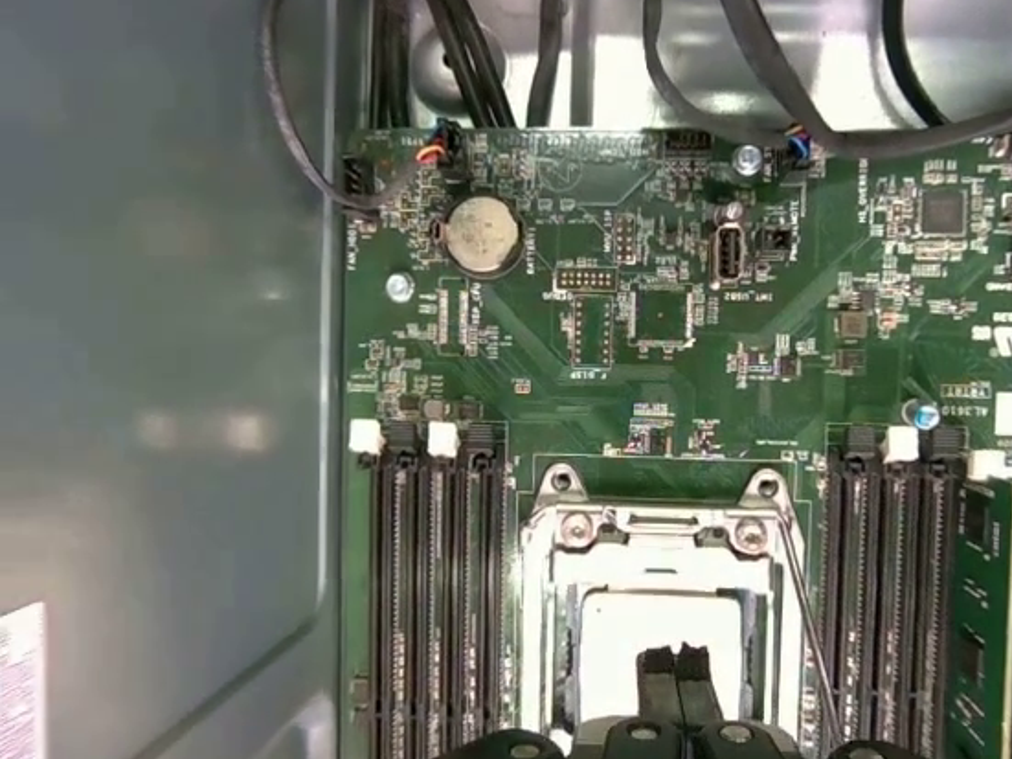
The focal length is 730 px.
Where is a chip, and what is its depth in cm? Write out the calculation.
Location: (944, 206)
Edge pixels: (943, 188), (943, 236)
Size in the image = 236 - 188 = 48 px
Physical size ≈ 1.3 cm
Depth = focal length × physical size / size in the image = 730 × 1.3 / 48 = 19.8 cm
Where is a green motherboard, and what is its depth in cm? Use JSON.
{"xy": [663, 313], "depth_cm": 19.7}
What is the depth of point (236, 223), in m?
0.153
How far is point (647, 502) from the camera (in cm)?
19.5
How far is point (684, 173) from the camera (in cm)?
19.6
